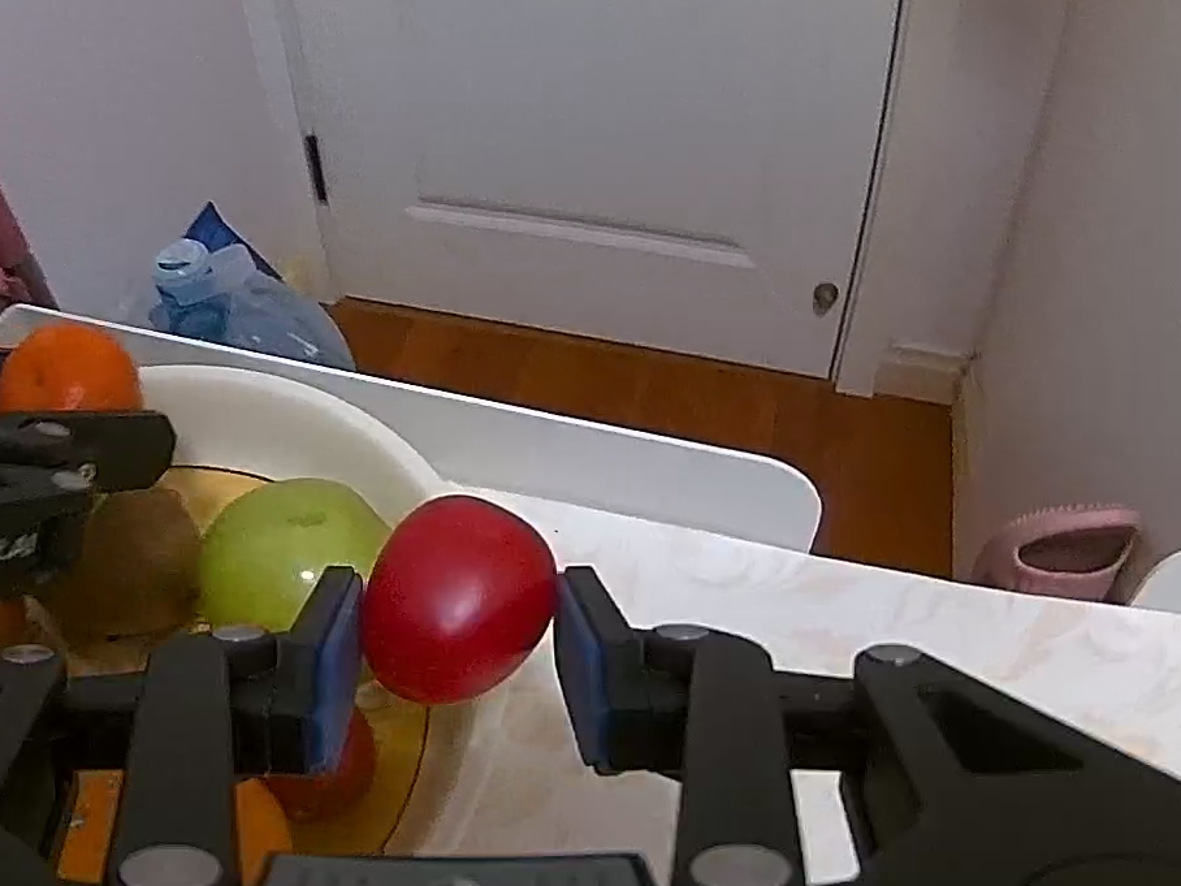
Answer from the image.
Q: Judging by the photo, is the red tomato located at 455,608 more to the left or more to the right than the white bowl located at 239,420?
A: Right.
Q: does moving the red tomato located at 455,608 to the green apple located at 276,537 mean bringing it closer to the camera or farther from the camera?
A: Farther.
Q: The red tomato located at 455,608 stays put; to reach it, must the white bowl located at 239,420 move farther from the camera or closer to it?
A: Closer.
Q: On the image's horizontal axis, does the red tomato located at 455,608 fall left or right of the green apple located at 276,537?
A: Right.
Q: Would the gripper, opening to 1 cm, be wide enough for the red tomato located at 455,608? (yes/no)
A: No.
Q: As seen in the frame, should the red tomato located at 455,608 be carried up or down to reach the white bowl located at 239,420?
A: Up.
